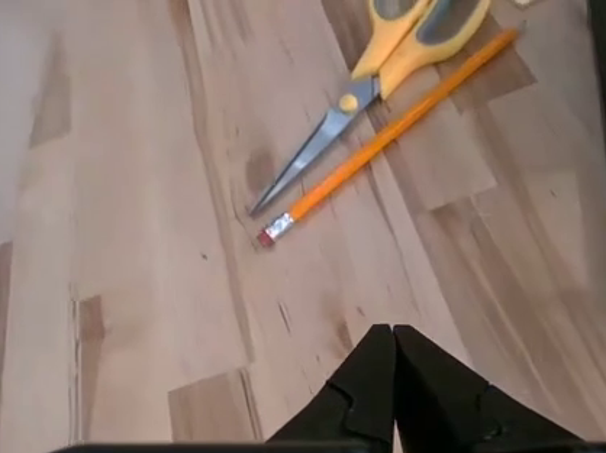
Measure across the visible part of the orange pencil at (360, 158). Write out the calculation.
Actual size ≈ 17.7 cm
Edge pixels: (260, 243), (514, 29)
Size in the image = √((514 − 260)² + (243 − 29)²) = 332 px
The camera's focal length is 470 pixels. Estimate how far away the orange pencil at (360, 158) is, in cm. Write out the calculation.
Depth = focal length × actual size / size in the image = 470 × 17.7 / 332 = 25.1 cm
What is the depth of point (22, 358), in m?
0.232
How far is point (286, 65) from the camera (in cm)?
28.2
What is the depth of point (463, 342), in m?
0.191
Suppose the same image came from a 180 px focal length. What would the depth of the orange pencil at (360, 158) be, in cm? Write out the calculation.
Depth = focal length × actual size / size in the image = 180 × 17.7 / 332 = 9.6 cm
